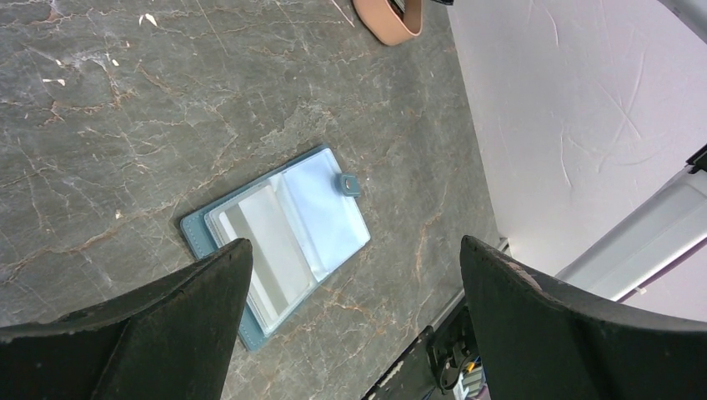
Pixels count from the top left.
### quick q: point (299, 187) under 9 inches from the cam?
nope

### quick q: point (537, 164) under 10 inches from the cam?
nope

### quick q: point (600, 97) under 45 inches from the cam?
yep

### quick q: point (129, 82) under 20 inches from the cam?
yep

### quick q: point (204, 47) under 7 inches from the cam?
nope

